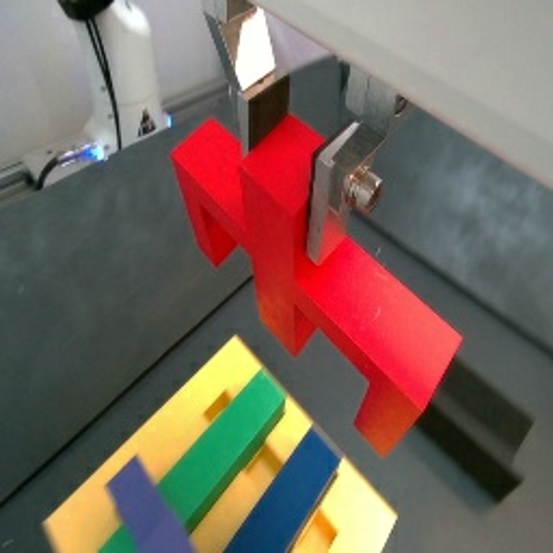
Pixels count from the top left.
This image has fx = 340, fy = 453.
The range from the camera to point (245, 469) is 35.2cm.
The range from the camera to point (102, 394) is 41.0cm.
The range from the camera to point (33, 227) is 37.6cm.
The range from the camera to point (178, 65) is 86.3cm.
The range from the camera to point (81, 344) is 39.9cm.
